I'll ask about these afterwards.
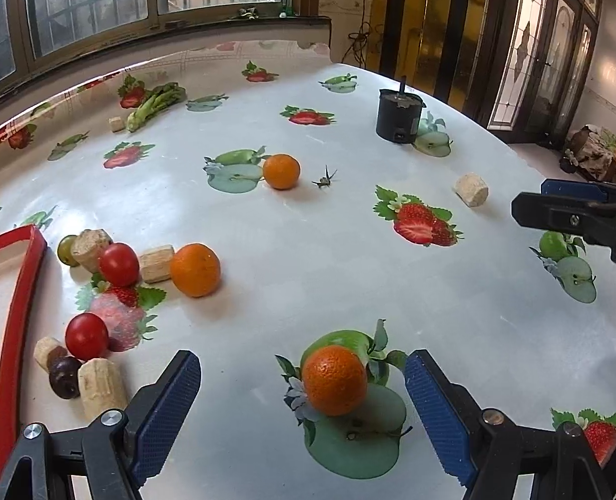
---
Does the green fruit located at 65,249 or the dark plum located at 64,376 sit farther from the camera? green fruit
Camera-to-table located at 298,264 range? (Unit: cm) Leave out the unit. 23
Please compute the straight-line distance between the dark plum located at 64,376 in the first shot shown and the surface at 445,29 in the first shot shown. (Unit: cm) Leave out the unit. 159
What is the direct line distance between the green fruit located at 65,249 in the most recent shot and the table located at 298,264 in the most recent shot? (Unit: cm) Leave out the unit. 20
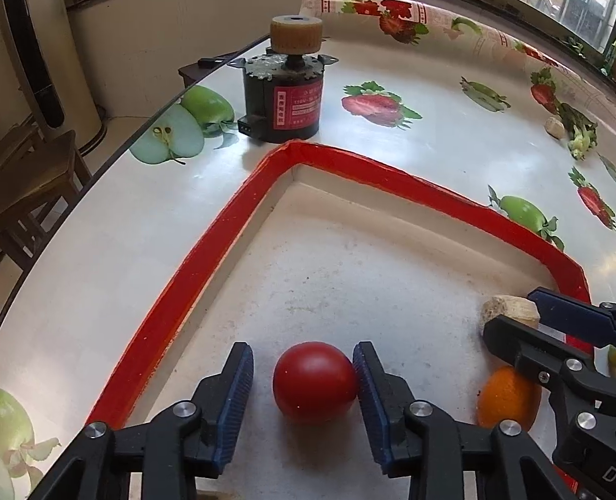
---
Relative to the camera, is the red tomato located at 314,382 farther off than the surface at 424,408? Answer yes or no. Yes.
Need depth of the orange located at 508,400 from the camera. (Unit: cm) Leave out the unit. 9
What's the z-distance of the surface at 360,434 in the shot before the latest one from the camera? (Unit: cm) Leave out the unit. 14
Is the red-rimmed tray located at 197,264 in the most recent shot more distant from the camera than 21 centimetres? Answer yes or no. No.
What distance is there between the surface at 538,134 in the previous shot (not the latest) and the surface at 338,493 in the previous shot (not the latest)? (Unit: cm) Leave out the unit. 375
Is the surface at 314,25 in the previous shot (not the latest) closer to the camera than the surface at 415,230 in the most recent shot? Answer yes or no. No.
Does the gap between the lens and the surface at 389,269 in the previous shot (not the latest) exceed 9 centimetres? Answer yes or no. Yes.
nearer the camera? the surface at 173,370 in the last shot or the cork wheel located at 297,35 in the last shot surface at 173,370 in the last shot
